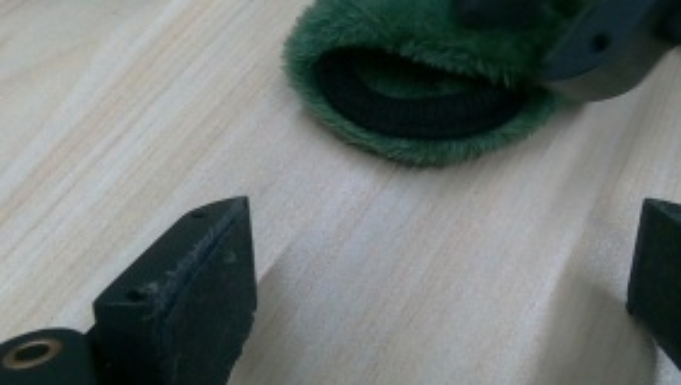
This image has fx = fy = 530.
(1) Please report the distance between the lens and the spot at pixel (x=609, y=340). (Unit: inches)
Solution: About 3.8in
(2) What's the camera's distance to the spot at pixel (x=388, y=291), in inches?
Solution: About 4.1in
(3) what is distance of the spot at pixel (x=587, y=69) to the camera
(Unit: inches)
Solution: About 3.4in
(4) Guess how far the spot at pixel (x=352, y=187) is from the lens. (Unit: inches)
Solution: About 4.6in
(5) Can you tell me whether the spot at pixel (x=350, y=42) or the spot at pixel (x=248, y=3) is closer to the camera?
Solution: The spot at pixel (x=350, y=42)
